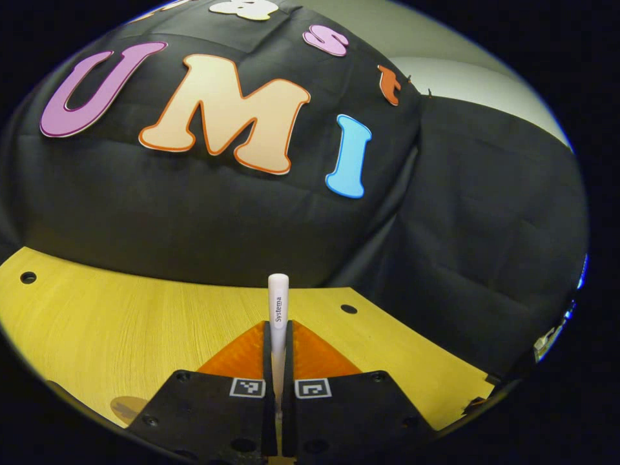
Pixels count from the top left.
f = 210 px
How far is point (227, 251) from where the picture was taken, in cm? Around 42.9 centimeters.
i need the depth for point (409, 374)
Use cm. Its depth is about 28.8 centimeters.
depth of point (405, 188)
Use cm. The camera is 65.1 centimeters from point (405, 188).
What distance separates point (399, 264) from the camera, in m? Roughly 0.698 meters.
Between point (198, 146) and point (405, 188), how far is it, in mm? Estimated: 635 millimeters.
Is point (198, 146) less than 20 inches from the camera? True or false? True
